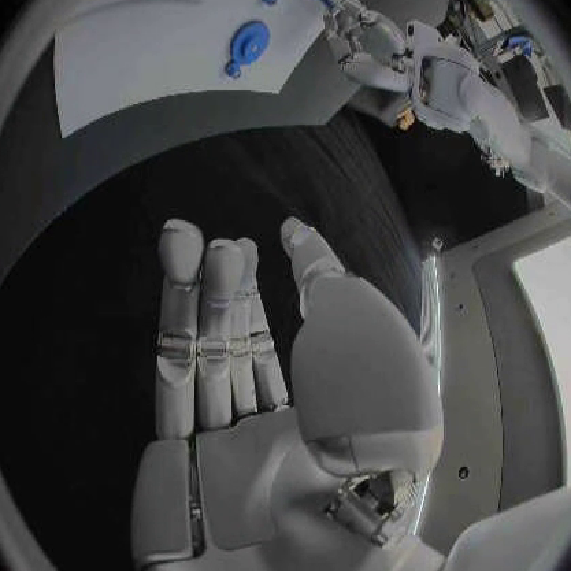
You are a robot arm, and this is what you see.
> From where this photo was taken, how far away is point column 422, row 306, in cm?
213.1 centimetres
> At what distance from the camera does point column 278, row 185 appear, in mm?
985 millimetres
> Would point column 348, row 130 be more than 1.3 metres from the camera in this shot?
Yes
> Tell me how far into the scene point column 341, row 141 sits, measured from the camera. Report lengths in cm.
162.9 centimetres
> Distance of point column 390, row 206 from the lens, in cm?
207.1 centimetres
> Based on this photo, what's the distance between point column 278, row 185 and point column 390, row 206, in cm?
180.0 centimetres
